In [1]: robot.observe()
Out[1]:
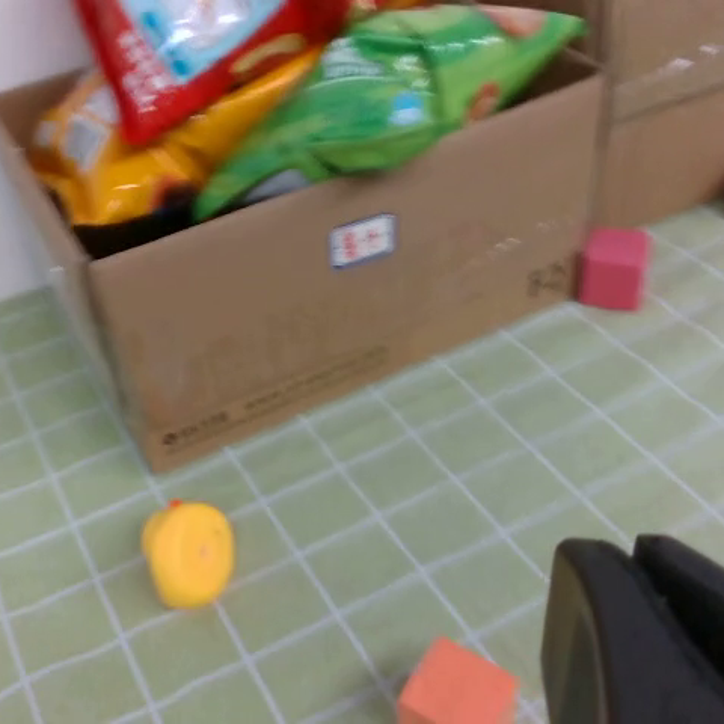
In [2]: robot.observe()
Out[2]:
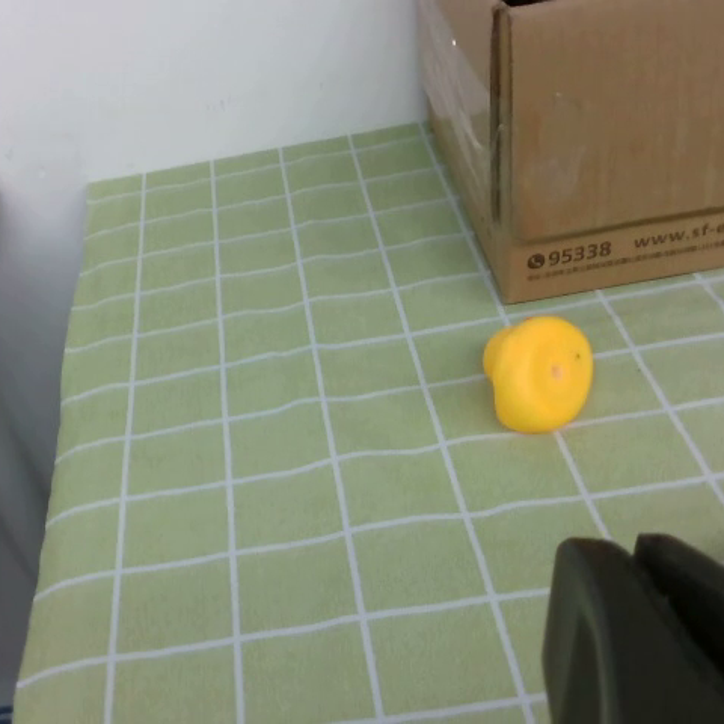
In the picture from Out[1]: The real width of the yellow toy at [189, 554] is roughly 44 millimeters.
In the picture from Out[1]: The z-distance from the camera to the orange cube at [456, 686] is 373 millimeters.
